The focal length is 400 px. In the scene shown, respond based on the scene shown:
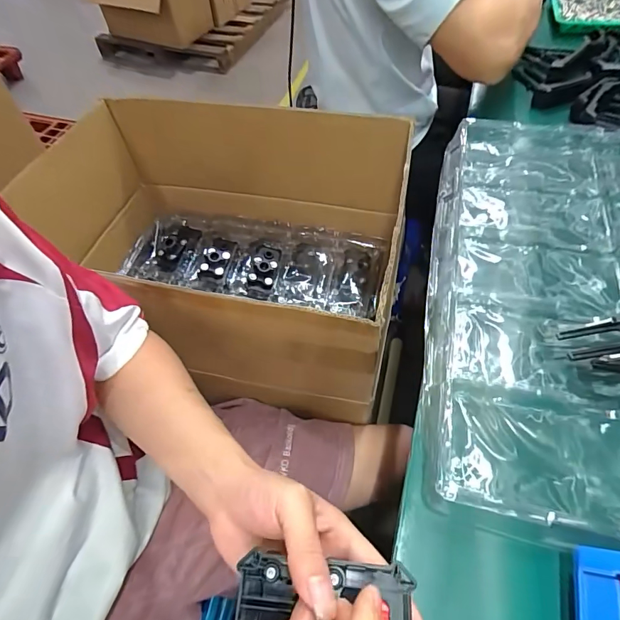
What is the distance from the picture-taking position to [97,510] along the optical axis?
1.280 ft

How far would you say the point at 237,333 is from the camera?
0.479 m

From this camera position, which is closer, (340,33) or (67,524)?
(67,524)

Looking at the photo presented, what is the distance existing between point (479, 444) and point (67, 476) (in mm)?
361

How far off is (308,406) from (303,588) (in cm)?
39.2

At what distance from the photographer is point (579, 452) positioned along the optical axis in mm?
335

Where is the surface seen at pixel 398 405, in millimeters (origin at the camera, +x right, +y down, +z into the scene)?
(231, 250, 1050)

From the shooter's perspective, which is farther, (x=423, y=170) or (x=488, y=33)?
(x=423, y=170)

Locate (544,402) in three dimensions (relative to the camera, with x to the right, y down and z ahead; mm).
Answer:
(208, 81, 357)

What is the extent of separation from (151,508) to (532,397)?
0.403m

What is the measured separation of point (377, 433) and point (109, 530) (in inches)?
14.69

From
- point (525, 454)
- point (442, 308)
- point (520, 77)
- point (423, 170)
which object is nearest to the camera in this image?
point (525, 454)

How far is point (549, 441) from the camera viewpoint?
339mm

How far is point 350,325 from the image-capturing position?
0.407m

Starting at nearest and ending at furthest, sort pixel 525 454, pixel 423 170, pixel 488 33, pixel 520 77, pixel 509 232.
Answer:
pixel 525 454
pixel 509 232
pixel 488 33
pixel 520 77
pixel 423 170

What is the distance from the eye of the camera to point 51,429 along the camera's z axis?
1.046 ft

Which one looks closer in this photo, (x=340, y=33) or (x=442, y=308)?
(x=442, y=308)

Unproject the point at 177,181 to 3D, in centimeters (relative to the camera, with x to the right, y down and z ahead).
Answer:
(-28.2, -27.3, 84.3)

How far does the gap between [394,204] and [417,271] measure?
0.715m

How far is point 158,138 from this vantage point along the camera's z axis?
764mm

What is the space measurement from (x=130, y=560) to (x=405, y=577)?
11.72 inches

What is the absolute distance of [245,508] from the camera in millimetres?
262

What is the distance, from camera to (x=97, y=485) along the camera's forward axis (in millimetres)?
391
